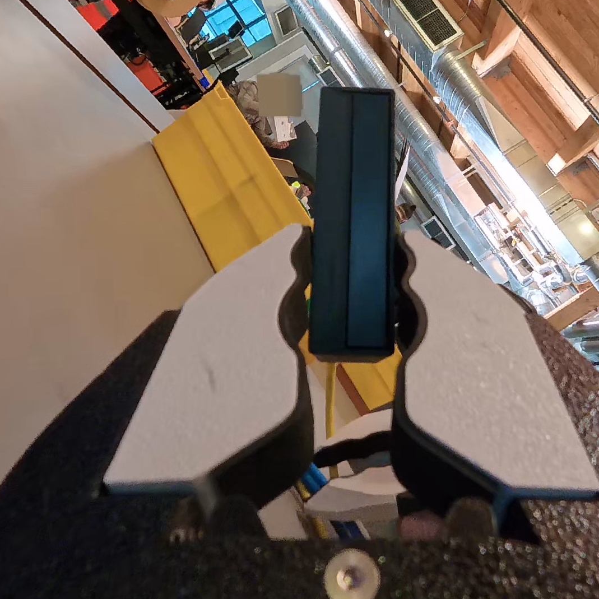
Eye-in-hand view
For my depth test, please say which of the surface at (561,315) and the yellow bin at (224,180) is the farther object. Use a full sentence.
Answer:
Of the surface at (561,315) and the yellow bin at (224,180), the camera is farther from the surface at (561,315).
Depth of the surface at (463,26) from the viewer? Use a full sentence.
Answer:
The surface at (463,26) lies at roughly 4.37 metres from the camera.
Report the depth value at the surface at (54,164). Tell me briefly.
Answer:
The surface at (54,164) sits 0.25 metres from the camera.
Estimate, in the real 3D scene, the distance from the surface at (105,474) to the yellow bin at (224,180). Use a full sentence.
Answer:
Going straight from the surface at (105,474) to the yellow bin at (224,180) covers 0.42 metres.
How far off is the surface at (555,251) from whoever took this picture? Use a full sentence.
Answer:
The range from the camera to the surface at (555,251) is 3.79 metres.
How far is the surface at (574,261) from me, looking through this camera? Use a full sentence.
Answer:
The picture puts the surface at (574,261) at a depth of 3.56 metres.
